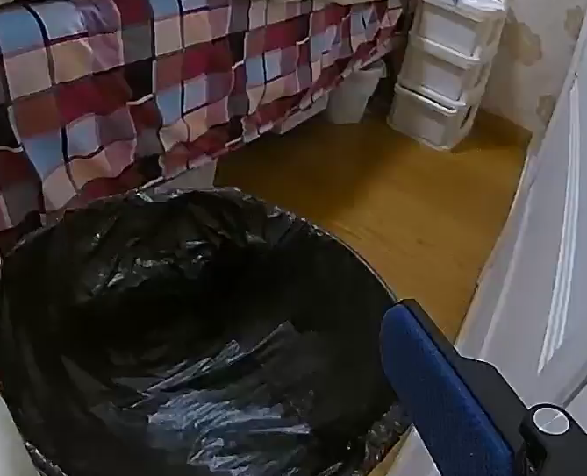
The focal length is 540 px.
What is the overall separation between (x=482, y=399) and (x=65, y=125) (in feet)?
2.25

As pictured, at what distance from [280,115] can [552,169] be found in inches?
25.02

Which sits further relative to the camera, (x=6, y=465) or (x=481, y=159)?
(x=481, y=159)

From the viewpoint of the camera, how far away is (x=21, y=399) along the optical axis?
277mm

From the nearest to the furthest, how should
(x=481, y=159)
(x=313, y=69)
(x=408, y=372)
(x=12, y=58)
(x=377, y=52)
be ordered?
(x=408, y=372), (x=12, y=58), (x=313, y=69), (x=377, y=52), (x=481, y=159)

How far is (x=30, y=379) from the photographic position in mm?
300

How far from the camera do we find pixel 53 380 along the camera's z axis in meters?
0.33

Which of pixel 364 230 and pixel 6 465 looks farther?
pixel 364 230

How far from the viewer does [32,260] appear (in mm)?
335

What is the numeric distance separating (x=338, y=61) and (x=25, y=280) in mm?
1222

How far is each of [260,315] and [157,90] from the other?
0.51 m

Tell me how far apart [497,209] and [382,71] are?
0.60 m

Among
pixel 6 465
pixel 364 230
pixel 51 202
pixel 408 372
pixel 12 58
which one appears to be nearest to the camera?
pixel 408 372

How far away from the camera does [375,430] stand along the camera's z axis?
0.915 ft

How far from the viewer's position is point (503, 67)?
6.303ft

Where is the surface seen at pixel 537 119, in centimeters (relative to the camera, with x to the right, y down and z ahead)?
(98.4, -41.7, 195.4)

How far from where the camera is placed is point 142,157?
83.9cm

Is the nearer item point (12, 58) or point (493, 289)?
point (12, 58)

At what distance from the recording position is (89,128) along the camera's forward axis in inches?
27.73

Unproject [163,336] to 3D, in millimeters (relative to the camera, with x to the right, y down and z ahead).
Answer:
(-102, 81, 425)

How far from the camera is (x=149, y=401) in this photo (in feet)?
1.27

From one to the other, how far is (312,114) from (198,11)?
0.89 meters

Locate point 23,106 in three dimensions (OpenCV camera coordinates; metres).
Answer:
(-0.325, -0.157, 0.584)
